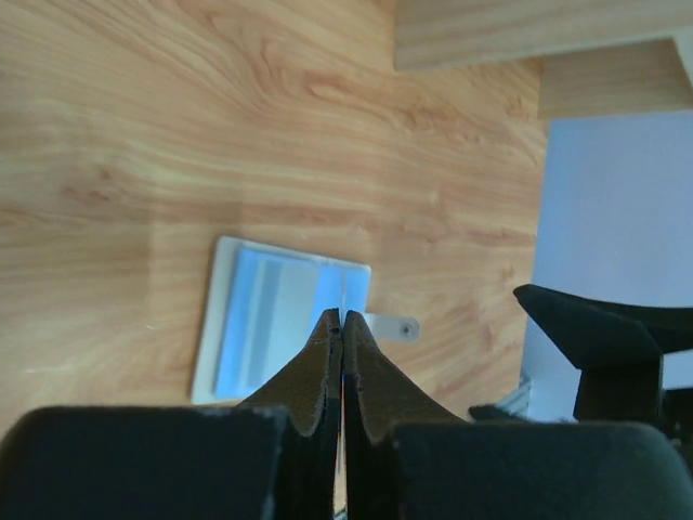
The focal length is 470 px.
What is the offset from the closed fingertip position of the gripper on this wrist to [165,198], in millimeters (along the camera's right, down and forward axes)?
(-98, -53, 107)

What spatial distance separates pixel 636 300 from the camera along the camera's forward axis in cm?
72.7

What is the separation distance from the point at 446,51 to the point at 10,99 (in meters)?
0.303

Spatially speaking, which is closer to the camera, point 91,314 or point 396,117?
point 91,314

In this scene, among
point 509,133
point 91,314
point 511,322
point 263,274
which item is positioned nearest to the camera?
point 91,314

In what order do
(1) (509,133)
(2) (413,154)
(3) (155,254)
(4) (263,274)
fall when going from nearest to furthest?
(3) (155,254), (4) (263,274), (2) (413,154), (1) (509,133)

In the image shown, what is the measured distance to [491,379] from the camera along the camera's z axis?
682mm

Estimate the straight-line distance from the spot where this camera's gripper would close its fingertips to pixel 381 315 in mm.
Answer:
267

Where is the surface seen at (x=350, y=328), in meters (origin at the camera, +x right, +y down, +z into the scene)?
(0.001, 0.018, 0.126)

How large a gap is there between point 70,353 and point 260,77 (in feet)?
0.634

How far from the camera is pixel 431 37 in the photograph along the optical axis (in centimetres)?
38.2

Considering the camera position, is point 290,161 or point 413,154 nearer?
point 290,161

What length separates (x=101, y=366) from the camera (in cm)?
24.0

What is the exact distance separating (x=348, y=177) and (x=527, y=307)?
0.169 meters

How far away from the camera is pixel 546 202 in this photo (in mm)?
806

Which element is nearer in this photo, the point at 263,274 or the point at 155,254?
the point at 155,254

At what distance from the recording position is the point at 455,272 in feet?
1.797

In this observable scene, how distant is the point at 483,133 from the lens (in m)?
0.562

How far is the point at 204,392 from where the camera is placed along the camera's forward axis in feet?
0.945

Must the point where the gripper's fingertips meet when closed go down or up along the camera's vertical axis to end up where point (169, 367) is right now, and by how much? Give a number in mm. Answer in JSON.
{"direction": "down", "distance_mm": 44}

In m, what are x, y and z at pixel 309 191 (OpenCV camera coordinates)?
(-0.027, -0.050, 0.344)

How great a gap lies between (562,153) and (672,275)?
25.6 cm

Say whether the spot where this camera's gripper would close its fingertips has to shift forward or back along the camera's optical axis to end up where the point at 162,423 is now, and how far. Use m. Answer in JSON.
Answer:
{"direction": "back", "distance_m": 0.117}

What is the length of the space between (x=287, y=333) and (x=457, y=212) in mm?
282

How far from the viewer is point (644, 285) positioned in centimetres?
72.0

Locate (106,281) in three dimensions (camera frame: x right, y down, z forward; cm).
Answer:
(-12.2, 1.1, 23.7)

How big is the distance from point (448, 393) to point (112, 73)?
49.3 centimetres
